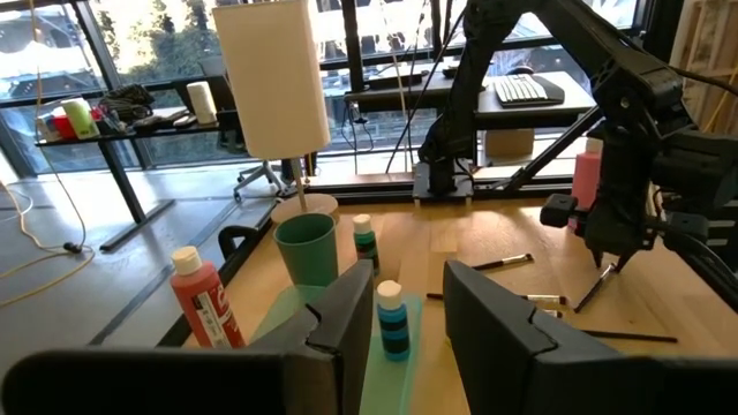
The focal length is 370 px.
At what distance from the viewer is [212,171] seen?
379.7 cm

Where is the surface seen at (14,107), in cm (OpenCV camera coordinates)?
(-363.5, -105.2, 375.7)

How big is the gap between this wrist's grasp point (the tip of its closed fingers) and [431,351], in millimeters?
386

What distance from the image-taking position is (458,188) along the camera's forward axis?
2.628ft

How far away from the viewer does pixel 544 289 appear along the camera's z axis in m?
0.53

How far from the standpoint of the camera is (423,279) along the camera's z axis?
1.911 feet

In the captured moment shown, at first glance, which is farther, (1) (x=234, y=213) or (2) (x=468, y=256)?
(1) (x=234, y=213)

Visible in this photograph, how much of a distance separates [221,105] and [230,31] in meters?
1.76

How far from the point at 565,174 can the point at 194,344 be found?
77.0cm

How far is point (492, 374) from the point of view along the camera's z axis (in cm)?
7.2

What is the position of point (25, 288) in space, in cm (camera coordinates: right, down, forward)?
(-212.5, 47.5, 226.6)

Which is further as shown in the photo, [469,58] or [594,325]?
[469,58]

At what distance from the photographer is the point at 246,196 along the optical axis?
3.17 meters

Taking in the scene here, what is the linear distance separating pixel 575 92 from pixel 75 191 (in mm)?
4357

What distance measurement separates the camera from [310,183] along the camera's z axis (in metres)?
0.93

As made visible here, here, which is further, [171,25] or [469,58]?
[171,25]

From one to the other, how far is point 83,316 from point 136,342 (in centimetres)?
48.9

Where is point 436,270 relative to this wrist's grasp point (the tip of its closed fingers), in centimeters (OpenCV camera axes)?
(9.2, 7.6, 49.0)

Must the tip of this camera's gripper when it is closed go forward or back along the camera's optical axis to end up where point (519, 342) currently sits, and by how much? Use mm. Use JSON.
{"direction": "back", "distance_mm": 48}

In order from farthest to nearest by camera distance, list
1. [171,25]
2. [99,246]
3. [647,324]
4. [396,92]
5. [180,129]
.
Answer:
[171,25] > [99,246] > [180,129] > [396,92] > [647,324]

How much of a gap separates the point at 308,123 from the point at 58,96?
4.37 metres

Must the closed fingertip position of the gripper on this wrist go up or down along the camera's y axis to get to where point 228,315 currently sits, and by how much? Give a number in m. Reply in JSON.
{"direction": "down", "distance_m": 0.109}

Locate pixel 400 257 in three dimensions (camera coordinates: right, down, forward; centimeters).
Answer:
(4.8, 7.9, 64.1)

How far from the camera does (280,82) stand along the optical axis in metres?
0.61

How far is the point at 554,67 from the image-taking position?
3.16 meters

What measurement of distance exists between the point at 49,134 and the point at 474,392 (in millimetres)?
2932

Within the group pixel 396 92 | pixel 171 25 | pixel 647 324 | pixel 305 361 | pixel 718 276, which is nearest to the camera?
pixel 305 361
